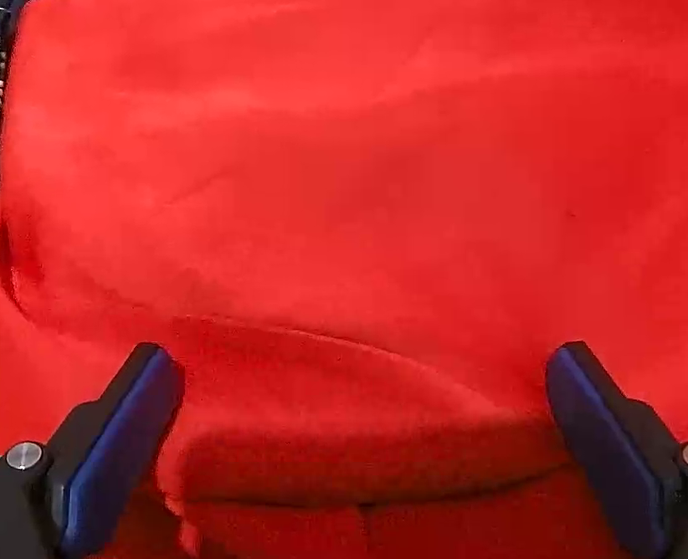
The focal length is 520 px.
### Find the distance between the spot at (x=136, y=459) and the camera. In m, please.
The camera is 0.088 m from the spot at (x=136, y=459).

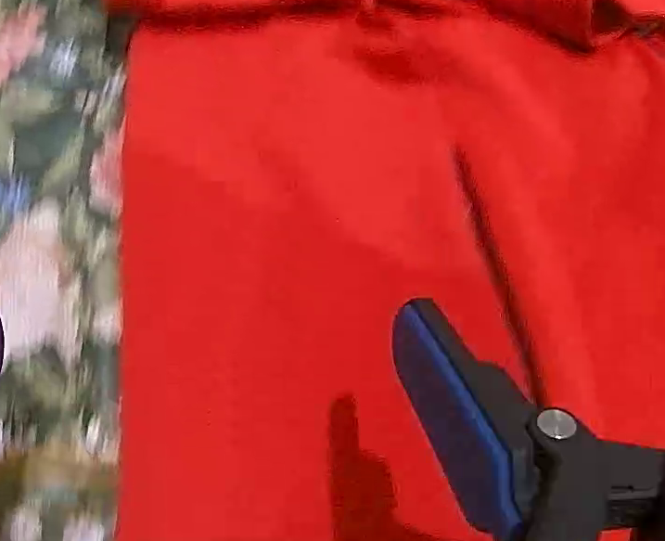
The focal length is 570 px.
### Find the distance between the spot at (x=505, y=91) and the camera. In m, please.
The camera is 0.235 m from the spot at (x=505, y=91).

